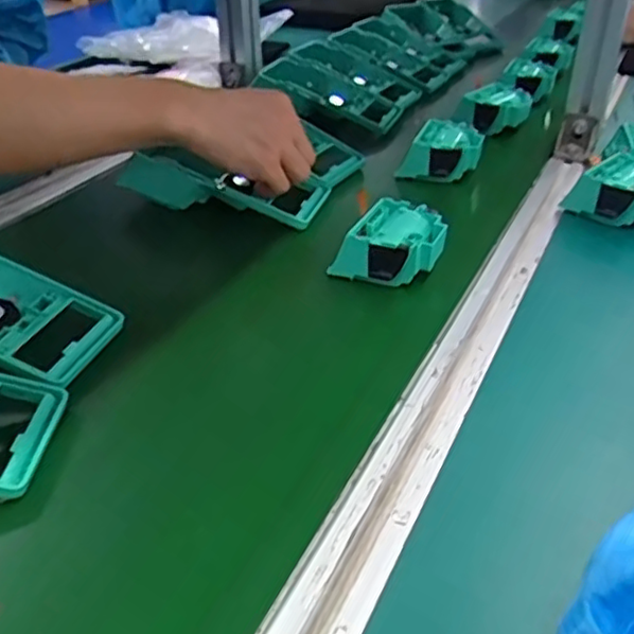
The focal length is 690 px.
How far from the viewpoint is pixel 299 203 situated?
2.073 feet

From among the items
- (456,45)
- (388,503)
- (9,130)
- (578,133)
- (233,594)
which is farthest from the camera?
(456,45)

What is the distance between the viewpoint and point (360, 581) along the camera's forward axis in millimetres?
317

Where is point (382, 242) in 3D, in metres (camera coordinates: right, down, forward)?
(0.048, -0.055, 0.508)

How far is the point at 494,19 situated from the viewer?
187.1 centimetres

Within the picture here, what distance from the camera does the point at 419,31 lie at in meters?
1.111

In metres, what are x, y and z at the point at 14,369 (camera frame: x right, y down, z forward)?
(-0.184, 0.032, 0.429)

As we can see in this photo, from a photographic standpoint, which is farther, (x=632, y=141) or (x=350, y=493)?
(x=632, y=141)

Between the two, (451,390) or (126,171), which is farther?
(126,171)

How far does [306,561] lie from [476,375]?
0.167 meters

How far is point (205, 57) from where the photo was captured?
3.092 feet

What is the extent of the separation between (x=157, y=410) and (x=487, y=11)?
1576 mm

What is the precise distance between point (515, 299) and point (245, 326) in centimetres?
32.2

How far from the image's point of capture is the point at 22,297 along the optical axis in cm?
49.3

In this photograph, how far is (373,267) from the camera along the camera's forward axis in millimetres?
519

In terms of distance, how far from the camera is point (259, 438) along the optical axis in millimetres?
794

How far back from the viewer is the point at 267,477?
806mm

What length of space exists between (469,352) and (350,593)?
0.638 ft

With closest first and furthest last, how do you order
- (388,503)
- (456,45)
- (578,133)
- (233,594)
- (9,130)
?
(388,503) < (9,130) < (578,133) < (233,594) < (456,45)

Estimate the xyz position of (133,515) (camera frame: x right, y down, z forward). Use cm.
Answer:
(-21.0, 22.7, 79.9)

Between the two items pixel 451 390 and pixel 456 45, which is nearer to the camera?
pixel 451 390

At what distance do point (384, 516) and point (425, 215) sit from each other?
0.905 feet

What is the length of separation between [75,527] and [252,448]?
0.699 feet
